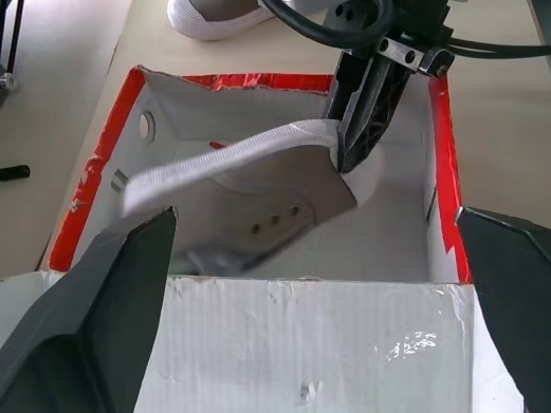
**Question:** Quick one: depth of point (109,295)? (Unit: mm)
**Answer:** It's 68 mm away.

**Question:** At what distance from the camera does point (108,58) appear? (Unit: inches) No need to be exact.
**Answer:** 16 in or so.

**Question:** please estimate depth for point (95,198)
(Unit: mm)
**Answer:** I'd estimate 234 mm.

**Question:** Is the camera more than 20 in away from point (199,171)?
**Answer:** No

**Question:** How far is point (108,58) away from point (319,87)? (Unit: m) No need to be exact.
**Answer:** Around 0.25 m, point to point.

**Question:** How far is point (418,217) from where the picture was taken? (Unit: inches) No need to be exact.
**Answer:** 11 in.

